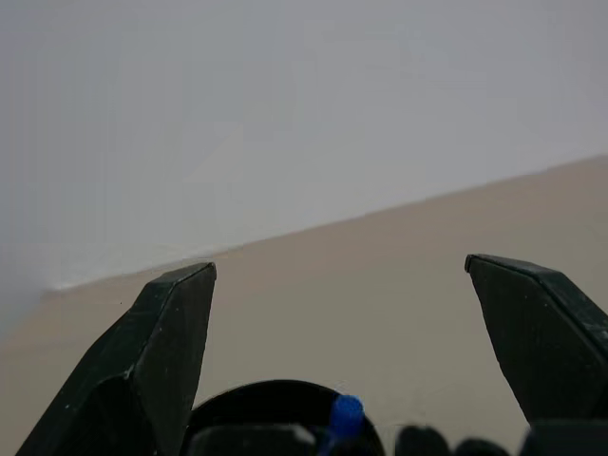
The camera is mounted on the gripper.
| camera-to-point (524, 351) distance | 8 centimetres |
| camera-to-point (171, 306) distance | 7 centimetres |
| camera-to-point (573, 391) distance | 6 centimetres |
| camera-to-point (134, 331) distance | 6 centimetres |
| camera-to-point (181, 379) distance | 8 centimetres |
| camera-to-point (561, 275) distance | 8 centimetres |
